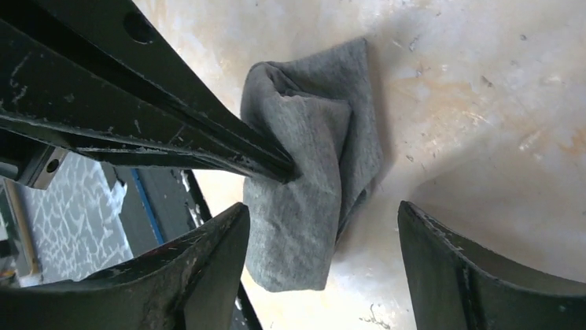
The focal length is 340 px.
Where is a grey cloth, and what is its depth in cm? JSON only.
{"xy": [307, 103], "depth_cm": 13.2}
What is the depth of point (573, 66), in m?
0.110
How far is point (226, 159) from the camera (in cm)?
12.6
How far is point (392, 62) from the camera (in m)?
0.146
